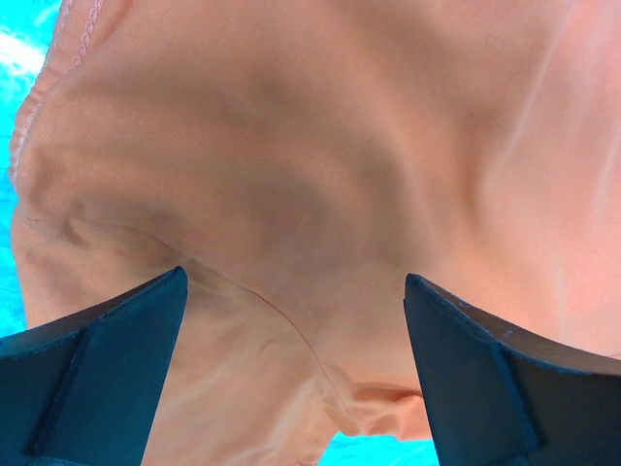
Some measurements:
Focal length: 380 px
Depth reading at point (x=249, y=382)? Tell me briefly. Along the camera's viewing axis, point (x=249, y=382) is 20.6 centimetres out.
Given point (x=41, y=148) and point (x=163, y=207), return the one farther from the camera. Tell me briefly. Given point (x=41, y=148) and point (x=163, y=207), the farther one from the lens is point (x=163, y=207).
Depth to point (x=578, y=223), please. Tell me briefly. Relative to the camera, point (x=578, y=223) sits at a depth of 20.2 centimetres.
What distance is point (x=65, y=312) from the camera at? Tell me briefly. Looking through the camera, point (x=65, y=312) is about 15.6 centimetres away.
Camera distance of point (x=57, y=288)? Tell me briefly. The distance between the lens and point (x=57, y=288) is 15.0 centimetres.
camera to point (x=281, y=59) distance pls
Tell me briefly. From where the picture was taken, point (x=281, y=59) is about 12.6 centimetres away.
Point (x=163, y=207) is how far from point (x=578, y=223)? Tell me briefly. Straight-line distance, point (x=578, y=223) to point (x=163, y=207): 20.8 centimetres.
